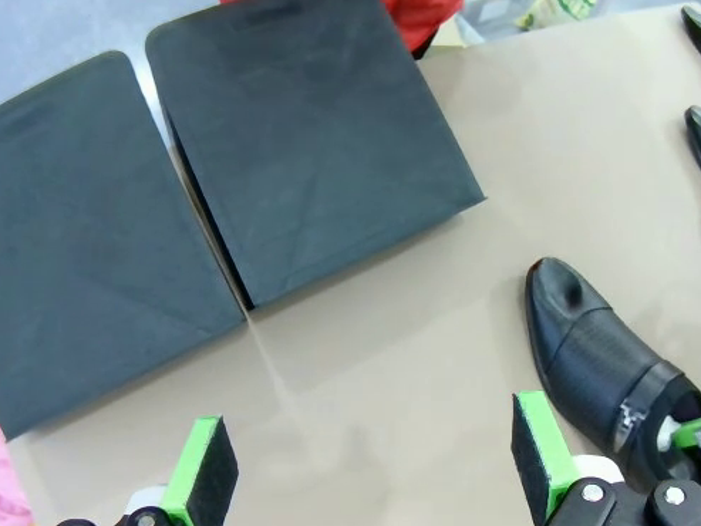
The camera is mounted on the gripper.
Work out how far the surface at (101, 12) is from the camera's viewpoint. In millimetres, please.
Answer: roughly 1813 millimetres
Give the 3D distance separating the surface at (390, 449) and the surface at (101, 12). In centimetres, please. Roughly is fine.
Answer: roughly 215 centimetres
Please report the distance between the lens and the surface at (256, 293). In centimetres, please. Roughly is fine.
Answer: roughly 37 centimetres
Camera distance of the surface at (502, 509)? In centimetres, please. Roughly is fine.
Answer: roughly 39 centimetres
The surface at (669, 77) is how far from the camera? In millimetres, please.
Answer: roughly 614 millimetres
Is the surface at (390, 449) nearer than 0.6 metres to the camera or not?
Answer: yes
